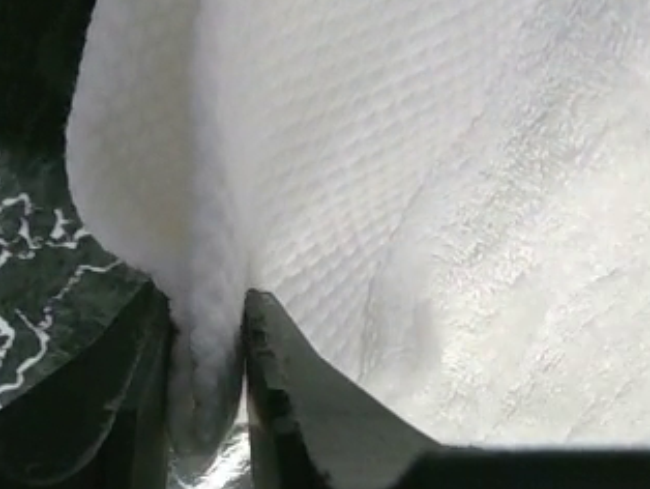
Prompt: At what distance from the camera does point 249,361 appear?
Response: 11.1 centimetres

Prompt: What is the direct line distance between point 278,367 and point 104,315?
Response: 9.0 centimetres

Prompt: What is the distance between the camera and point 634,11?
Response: 18.3 centimetres

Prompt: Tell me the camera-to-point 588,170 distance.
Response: 20.6 centimetres

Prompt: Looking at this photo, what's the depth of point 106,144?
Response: 14.0 centimetres

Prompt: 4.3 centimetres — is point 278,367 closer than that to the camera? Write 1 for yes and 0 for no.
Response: 0

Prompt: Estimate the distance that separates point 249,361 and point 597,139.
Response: 12.4 centimetres

